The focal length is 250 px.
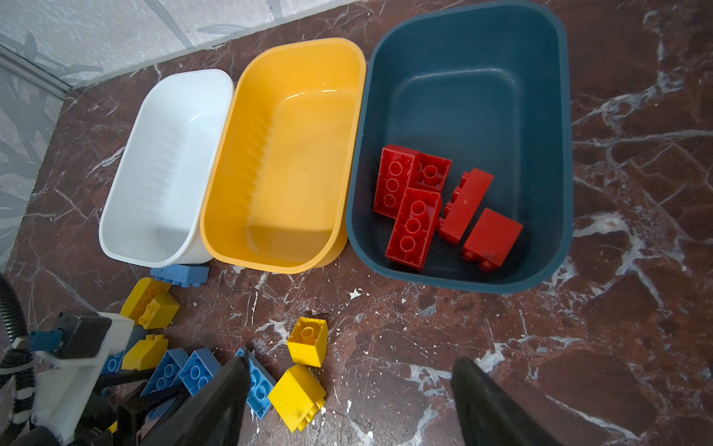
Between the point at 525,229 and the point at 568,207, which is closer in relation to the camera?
the point at 568,207

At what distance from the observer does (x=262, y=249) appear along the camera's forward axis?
313 mm

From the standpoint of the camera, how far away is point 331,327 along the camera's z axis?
270 mm

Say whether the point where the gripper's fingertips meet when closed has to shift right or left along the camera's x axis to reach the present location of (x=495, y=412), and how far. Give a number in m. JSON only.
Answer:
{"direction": "right", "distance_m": 0.041}

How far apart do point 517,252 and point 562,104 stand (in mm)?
115

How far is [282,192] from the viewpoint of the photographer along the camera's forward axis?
1.069ft

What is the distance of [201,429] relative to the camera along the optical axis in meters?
0.065

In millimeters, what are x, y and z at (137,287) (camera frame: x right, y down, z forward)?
(-272, 77, 326)

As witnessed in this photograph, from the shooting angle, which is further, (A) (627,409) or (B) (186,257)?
(B) (186,257)

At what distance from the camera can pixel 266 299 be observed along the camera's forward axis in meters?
0.302

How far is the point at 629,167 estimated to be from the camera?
0.737 feet

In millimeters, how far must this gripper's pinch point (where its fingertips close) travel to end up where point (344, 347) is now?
181

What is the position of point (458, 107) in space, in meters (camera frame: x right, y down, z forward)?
(0.124, -0.122, 0.281)

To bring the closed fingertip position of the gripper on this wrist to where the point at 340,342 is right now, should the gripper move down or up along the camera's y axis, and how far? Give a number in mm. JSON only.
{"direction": "down", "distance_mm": 66}

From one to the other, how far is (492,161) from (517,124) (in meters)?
0.043

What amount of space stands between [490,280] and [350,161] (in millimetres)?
159

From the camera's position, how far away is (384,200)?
258 millimetres

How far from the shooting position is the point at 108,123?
0.494 metres

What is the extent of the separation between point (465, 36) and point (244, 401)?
0.330 m

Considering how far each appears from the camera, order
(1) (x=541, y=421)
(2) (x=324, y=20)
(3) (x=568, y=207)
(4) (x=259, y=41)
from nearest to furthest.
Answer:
(3) (x=568, y=207) → (1) (x=541, y=421) → (2) (x=324, y=20) → (4) (x=259, y=41)

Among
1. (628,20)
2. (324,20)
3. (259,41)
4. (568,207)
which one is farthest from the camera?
(259,41)

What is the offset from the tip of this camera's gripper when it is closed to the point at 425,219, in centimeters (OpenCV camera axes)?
(7.0, -5.4, 12.9)

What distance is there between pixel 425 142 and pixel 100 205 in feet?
1.795

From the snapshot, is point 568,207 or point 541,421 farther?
point 541,421

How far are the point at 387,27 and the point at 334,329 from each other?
37.1 centimetres

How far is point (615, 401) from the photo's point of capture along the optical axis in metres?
0.193

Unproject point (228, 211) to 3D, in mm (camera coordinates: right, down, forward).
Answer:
(-142, -14, 302)
